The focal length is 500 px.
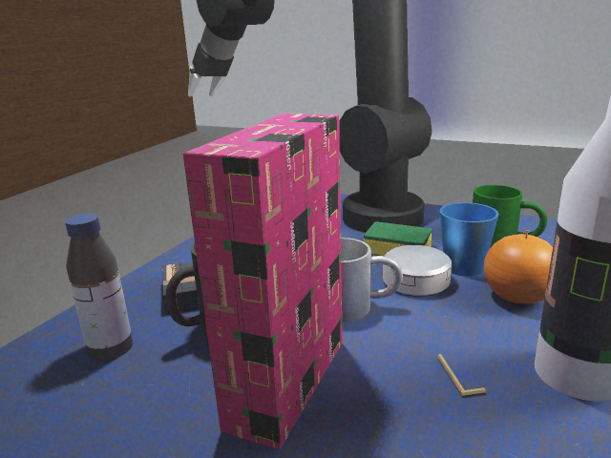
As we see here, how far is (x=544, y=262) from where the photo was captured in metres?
0.550

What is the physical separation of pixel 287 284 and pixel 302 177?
0.268 ft

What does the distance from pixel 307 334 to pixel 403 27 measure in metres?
0.502

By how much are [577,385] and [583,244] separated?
131 millimetres

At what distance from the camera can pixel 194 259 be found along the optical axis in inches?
20.53

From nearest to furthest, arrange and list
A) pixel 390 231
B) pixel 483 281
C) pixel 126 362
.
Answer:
pixel 126 362 < pixel 483 281 < pixel 390 231

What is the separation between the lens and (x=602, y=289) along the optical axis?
1.315ft

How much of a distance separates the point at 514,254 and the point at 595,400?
0.173 metres

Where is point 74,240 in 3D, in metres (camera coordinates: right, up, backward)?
(-0.221, -0.011, -0.482)

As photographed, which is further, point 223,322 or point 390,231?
point 390,231

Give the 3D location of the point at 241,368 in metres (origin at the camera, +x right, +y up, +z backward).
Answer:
(-0.049, -0.107, -0.385)

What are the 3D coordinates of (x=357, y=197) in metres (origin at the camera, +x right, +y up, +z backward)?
(0.090, 0.055, -0.867)

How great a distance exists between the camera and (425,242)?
700mm

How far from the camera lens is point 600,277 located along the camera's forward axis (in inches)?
15.69

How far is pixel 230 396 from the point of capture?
1.317 ft

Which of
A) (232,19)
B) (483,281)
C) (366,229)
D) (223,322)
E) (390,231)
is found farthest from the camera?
(232,19)

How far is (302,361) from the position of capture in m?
0.426

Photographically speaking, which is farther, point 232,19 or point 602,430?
point 232,19

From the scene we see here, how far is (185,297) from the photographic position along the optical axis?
600 millimetres

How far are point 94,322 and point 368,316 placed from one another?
0.969 ft

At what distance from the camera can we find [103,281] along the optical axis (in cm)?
49.4

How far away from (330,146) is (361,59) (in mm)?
367

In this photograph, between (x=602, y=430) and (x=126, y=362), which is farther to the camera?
(x=126, y=362)
